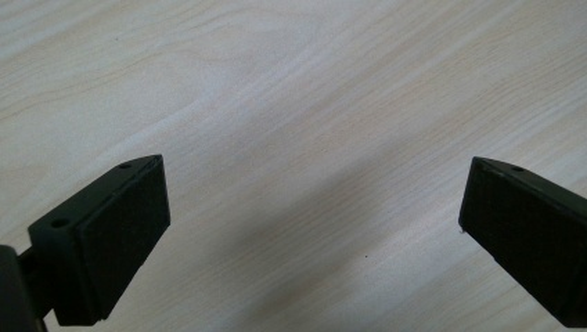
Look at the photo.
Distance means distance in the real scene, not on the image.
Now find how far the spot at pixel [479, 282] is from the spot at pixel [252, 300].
10.1 cm
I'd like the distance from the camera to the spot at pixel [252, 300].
12.9 cm
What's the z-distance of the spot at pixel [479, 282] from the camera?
13.3 cm
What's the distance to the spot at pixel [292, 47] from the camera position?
14.2 cm
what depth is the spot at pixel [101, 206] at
6.5 cm
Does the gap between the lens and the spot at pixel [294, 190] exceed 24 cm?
no
